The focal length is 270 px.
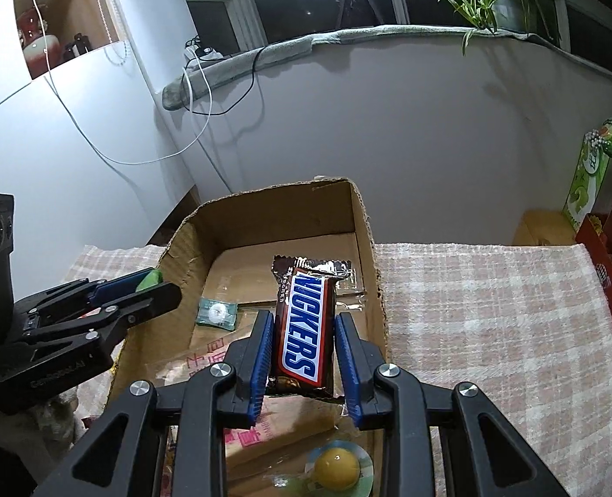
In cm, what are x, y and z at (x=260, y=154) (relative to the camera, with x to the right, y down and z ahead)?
(-11.4, -23.5, 63.5)

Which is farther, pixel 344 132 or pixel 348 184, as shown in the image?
pixel 344 132

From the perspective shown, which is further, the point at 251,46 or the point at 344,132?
the point at 251,46

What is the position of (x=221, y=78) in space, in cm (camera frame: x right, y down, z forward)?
(-19.0, -38.6, 49.6)

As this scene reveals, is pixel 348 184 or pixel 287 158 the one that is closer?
pixel 348 184

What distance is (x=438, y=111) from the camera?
0.447m

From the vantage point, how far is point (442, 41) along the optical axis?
1.111ft

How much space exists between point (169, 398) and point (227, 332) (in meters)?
0.149

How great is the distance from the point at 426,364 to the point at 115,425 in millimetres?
176

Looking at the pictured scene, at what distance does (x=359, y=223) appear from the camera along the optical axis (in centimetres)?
20.9

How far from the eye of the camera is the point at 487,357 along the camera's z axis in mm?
145

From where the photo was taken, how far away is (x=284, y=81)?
0.487 metres

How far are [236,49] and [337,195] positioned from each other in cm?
120.1

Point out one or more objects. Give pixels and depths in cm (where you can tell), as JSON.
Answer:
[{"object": "checked cloth", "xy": [473, 303], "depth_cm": 17.7}, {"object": "beige bag", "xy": [285, 424], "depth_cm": 11.9}, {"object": "yellow jelly cup", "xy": [339, 468], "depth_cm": 10.5}, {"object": "green packet", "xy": [150, 279]}, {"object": "teal packet", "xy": [217, 312], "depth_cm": 21.8}, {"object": "green carton", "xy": [595, 173]}]

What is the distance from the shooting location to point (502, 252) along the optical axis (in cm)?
19.9

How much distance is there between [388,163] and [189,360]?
0.559m

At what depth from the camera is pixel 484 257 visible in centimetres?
20.1

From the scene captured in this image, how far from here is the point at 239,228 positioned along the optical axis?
26.7 centimetres
